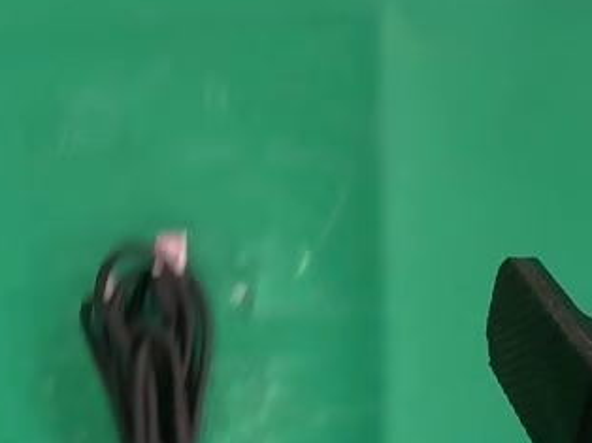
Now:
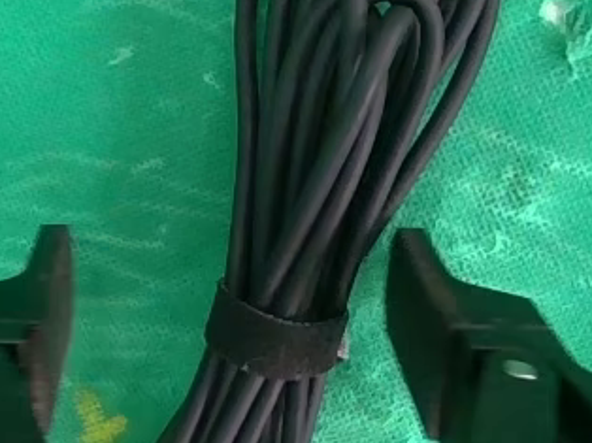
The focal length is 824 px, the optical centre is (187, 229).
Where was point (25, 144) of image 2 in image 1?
out of view
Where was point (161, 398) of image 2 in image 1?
out of view
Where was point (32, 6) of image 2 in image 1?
out of view
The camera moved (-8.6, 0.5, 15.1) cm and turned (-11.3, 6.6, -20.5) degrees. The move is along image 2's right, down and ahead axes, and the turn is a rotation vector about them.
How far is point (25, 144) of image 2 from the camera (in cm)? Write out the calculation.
Match in image 1: out of view, so can't triangulate
Estimated depth: about 17.1 cm
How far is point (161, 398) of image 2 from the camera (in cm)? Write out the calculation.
Match in image 1: out of view, so can't triangulate
Estimated depth: about 18.2 cm
